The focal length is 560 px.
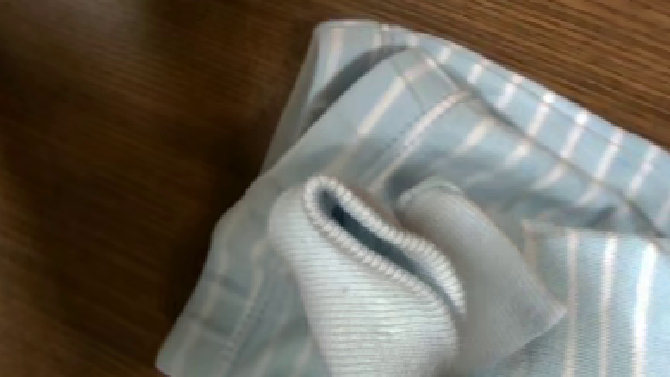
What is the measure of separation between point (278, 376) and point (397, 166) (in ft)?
0.230

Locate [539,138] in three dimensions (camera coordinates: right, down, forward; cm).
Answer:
(5.6, -1.4, 14.6)

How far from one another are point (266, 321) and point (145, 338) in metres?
0.044

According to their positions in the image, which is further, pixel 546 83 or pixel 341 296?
pixel 546 83

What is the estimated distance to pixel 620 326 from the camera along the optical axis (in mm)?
136

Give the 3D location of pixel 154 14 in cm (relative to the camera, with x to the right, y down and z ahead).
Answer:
(-5.5, -5.4, 18.2)

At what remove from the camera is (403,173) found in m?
0.151

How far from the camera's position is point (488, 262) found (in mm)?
141

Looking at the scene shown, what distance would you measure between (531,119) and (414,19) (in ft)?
0.147

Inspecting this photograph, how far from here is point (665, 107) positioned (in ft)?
0.465

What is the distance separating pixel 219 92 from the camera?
177mm

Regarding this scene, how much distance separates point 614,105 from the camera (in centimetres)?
14.5

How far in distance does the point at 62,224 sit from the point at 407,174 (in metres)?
0.115

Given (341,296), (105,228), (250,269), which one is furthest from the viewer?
(105,228)

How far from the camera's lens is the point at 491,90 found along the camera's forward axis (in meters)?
0.151

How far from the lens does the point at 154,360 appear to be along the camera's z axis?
18.2cm

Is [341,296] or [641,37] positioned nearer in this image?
[341,296]

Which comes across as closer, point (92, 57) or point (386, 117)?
point (386, 117)

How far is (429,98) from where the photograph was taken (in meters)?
0.149

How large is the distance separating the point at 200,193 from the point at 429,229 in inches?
2.93

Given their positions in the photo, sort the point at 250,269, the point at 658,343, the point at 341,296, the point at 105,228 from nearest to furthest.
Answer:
the point at 341,296
the point at 658,343
the point at 250,269
the point at 105,228

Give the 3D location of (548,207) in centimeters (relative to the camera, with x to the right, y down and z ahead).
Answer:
(5.8, 0.5, 14.5)
